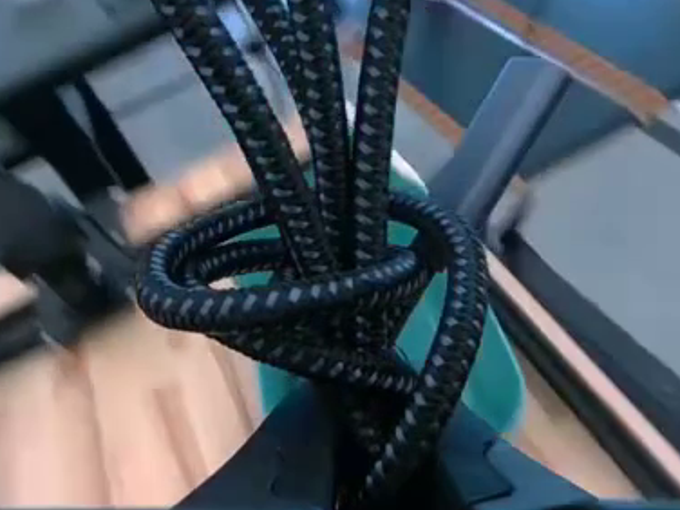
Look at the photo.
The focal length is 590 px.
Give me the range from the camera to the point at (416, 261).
Approximately 8.4 centimeters.
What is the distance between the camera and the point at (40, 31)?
It's 88.0 centimeters away.
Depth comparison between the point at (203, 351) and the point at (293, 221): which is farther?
The farther one is the point at (203, 351).
